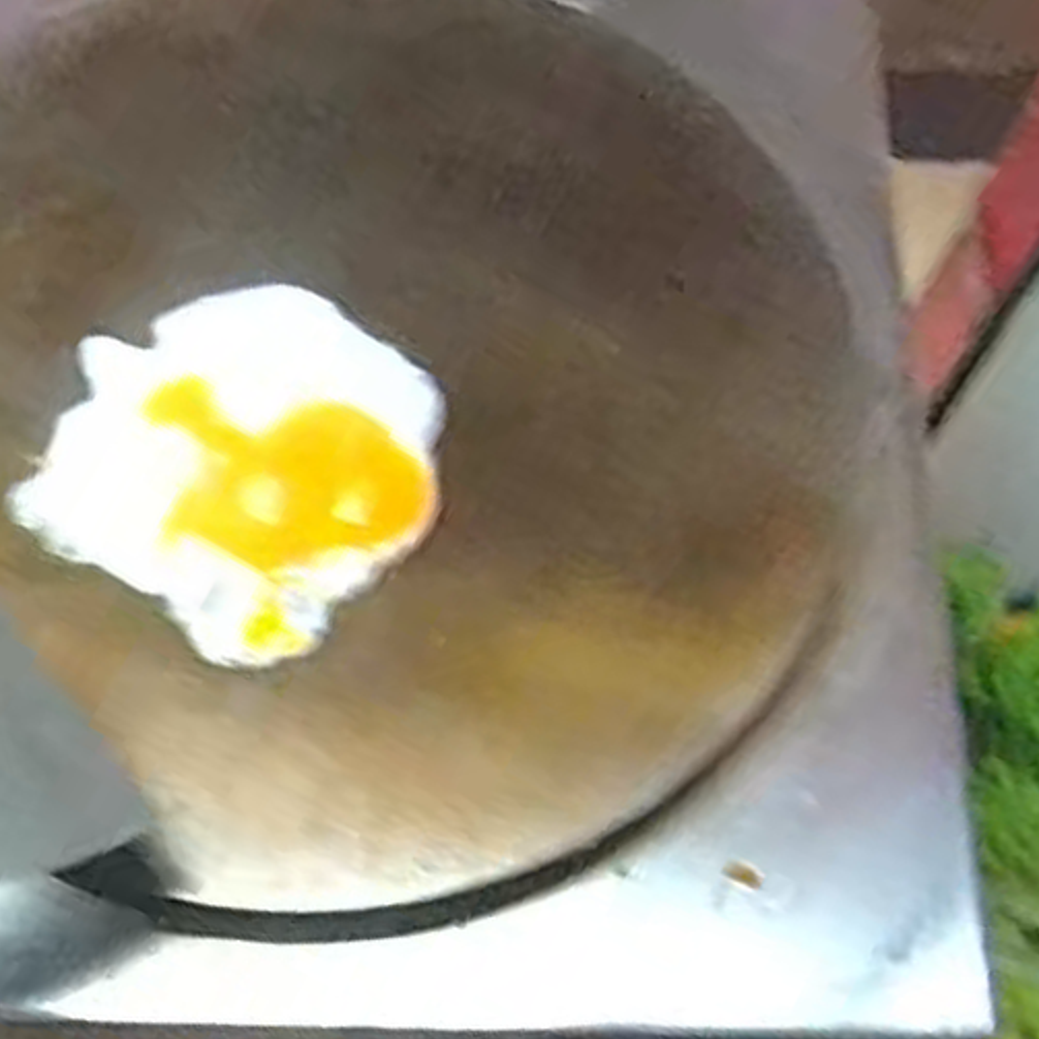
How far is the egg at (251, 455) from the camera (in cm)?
51.8
